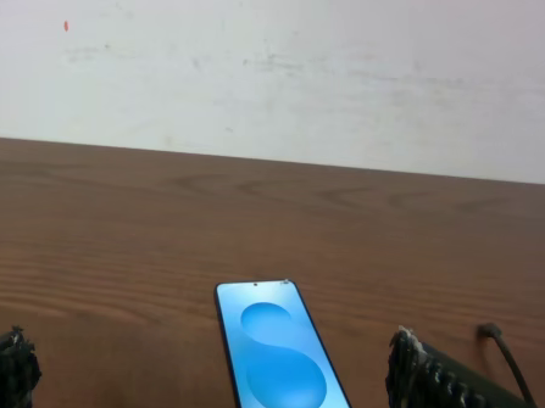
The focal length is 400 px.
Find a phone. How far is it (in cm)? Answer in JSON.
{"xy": [290, 396], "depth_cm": 26.5}
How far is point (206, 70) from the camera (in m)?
0.548
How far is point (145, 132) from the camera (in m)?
0.594
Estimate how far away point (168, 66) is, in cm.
54.6
